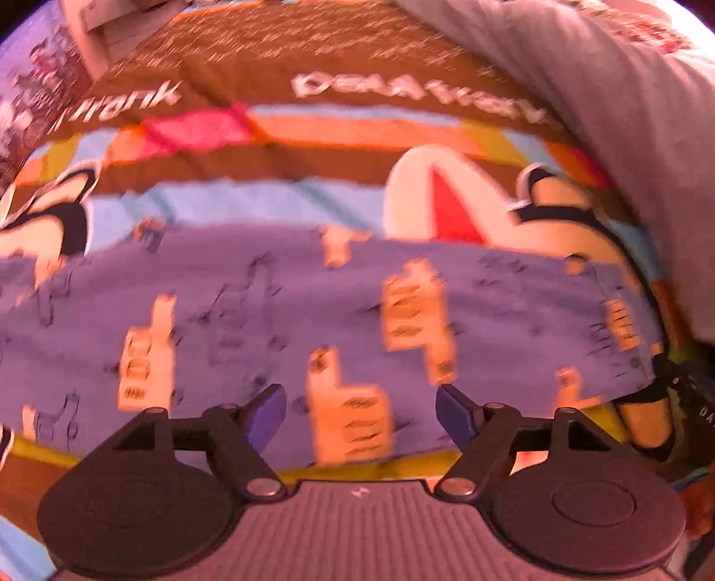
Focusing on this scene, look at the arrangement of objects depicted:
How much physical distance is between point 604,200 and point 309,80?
0.439 meters

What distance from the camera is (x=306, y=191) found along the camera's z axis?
10.95 inches

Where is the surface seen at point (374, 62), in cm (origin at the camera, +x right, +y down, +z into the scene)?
(2.3, -40.8, 43.9)

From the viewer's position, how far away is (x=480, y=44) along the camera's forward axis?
1.647 feet

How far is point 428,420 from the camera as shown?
18.3 cm

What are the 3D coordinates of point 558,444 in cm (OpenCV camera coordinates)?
(4.9, 3.4, 6.7)

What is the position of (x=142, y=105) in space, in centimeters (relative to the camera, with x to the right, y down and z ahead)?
(-32.0, -29.8, 33.8)

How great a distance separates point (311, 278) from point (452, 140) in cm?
25.9

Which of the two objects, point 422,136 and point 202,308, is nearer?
point 202,308

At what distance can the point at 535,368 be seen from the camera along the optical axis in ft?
0.686

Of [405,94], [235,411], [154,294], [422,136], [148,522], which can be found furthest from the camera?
[405,94]

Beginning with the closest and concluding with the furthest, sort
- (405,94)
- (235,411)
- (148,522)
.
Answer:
(148,522)
(235,411)
(405,94)

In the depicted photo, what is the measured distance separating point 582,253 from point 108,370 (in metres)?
0.427

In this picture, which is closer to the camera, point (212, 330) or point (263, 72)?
point (212, 330)

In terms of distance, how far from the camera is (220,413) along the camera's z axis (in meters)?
0.090

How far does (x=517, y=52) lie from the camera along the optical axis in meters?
0.429

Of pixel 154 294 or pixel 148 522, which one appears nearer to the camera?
pixel 148 522

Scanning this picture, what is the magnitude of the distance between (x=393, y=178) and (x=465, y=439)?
0.854ft

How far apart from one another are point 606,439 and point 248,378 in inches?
7.09

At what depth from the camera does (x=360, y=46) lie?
47.8 cm

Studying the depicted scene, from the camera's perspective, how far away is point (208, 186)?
0.270 metres

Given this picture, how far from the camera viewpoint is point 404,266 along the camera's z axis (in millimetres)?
235

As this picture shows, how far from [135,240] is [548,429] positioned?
10.74 inches
